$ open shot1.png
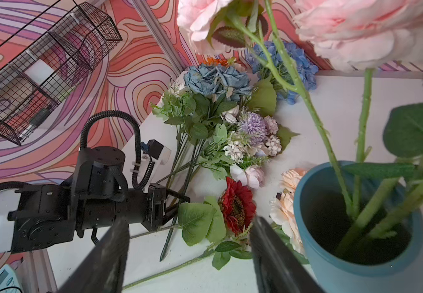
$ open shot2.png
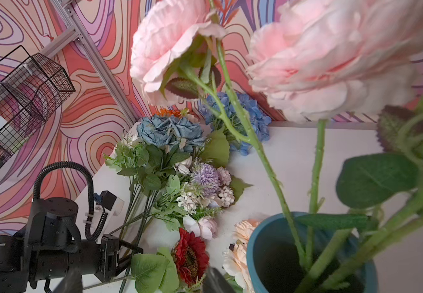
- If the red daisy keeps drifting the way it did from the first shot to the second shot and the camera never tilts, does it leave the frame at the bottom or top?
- Bottom
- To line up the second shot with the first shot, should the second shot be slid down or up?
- Up
